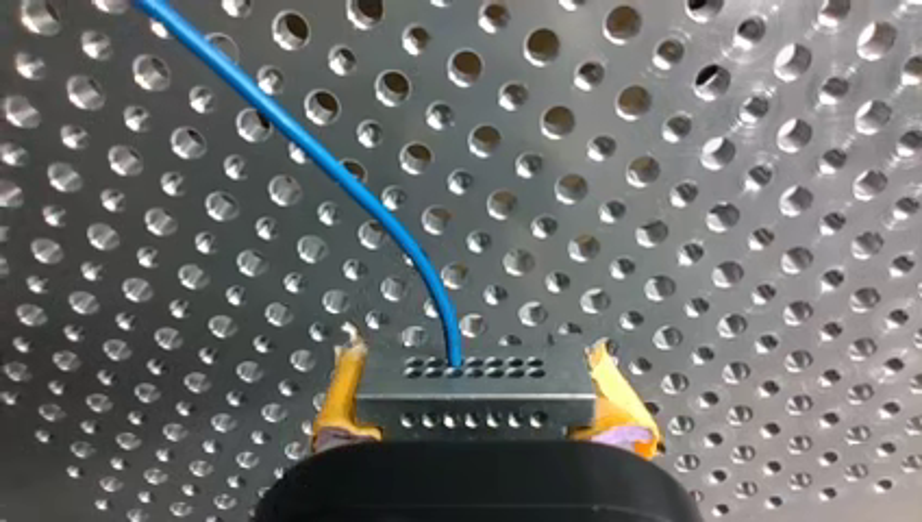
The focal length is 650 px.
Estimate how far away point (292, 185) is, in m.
0.194
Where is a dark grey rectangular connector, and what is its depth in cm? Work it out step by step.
Pixel: (516, 396)
Opposite edges: (357, 395), (592, 390)
Apparent size = √((592 - 357)² + (395 - 390)²) = 235 px
Real size ≈ 4.4 cm
Distance = focal length × real size / apparent size = 650 × 4.4 / 235 = 12.2 cm
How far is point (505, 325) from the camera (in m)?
0.215
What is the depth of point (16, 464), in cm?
26.0
